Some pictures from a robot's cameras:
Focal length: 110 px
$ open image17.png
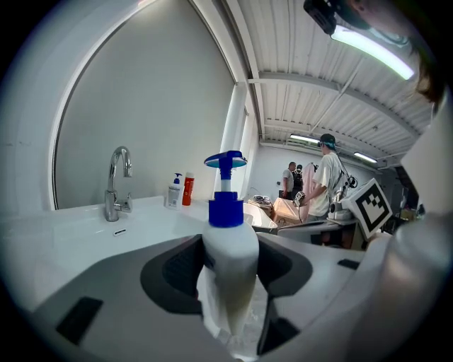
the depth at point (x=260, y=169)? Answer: 4009 millimeters.
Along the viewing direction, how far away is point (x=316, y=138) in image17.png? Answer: 2695 millimeters.
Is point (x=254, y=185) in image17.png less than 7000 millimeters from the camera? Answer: Yes.
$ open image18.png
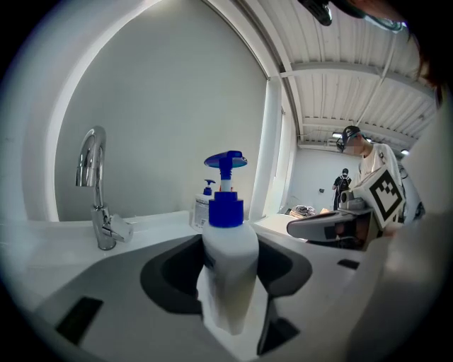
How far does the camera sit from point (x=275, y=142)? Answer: 1202 millimeters.
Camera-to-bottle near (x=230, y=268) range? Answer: 78 millimeters.
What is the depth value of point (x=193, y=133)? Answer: 537 millimeters.
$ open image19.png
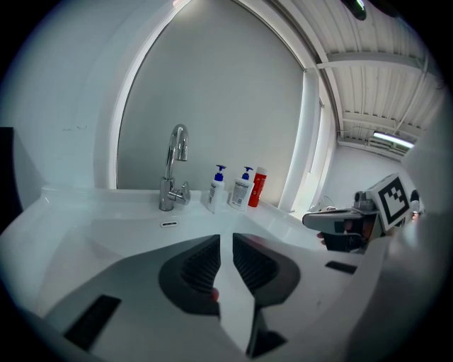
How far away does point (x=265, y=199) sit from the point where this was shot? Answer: 1081 millimeters.
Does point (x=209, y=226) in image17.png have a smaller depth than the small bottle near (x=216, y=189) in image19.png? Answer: Yes.
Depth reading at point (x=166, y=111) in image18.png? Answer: 393 millimeters.
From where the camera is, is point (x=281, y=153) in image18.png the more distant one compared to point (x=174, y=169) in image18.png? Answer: Yes.
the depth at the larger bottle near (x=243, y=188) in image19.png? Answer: 462 millimeters.
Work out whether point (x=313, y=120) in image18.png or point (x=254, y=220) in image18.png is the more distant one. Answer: Point (x=313, y=120) in image18.png.
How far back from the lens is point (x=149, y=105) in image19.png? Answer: 347 millimeters.
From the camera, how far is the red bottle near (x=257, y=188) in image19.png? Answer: 532 millimeters.
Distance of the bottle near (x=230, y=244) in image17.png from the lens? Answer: 80 millimeters.
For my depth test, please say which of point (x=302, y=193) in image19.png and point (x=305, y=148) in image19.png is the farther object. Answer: Point (x=302, y=193) in image19.png.
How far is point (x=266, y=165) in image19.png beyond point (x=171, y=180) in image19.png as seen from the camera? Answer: 601 millimeters.
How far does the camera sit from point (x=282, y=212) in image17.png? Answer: 1846 millimeters.
